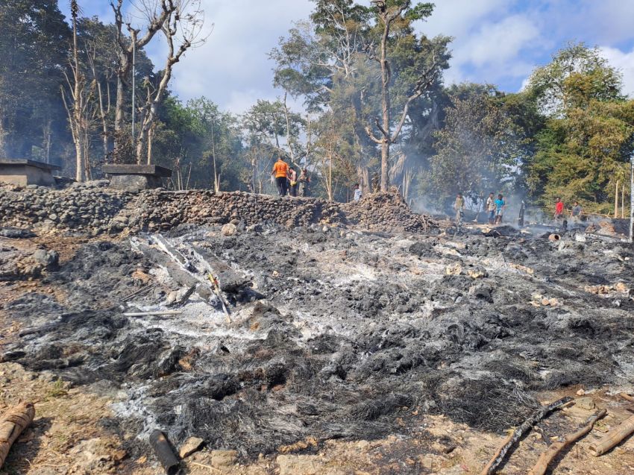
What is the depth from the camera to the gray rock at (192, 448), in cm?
300.4
